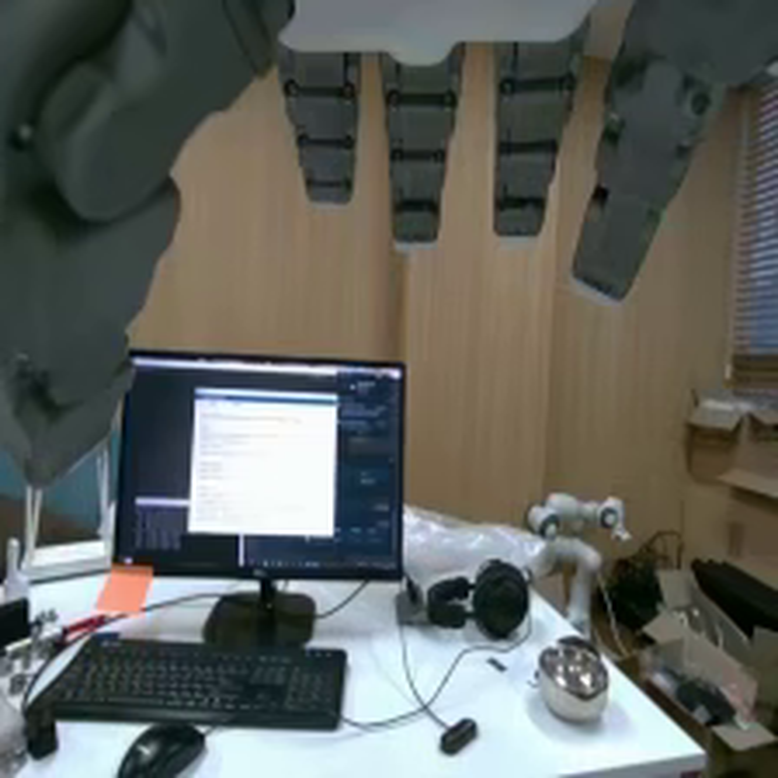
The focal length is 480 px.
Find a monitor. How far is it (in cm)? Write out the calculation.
Pixel: (269, 470)
Edges: (120, 495), (401, 507)
Apparent size = √((401 − 120)² + (507 − 495)²) = 281 px
Physical size ≈ 52.9 cm
Depth = focal length × physical size / apparent size = 480 × 52.9 / 281 = 90.4 cm
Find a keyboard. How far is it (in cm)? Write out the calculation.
Pixel: (112, 679)
Edges: (61, 677), (342, 688)
Apparent size = √((342 − 61)² + (688 − 677)²) = 281 px
Physical size ≈ 43.1 cm
Depth = focal length × physical size / apparent size = 480 × 43.1 / 281 = 73.6 cm
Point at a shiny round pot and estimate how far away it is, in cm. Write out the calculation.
Pixel: (574, 682)
Edges: (540, 684), (606, 684)
Apparent size = 606 − 540 = 66 px
Physical size ≈ 10.2 cm
Depth = focal length × physical size / apparent size = 480 × 10.2 / 66 = 74.2 cm
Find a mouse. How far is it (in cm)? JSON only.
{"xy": [164, 748], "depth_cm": 59.2}
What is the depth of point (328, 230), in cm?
255.1
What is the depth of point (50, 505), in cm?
214.8
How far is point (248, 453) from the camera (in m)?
0.916
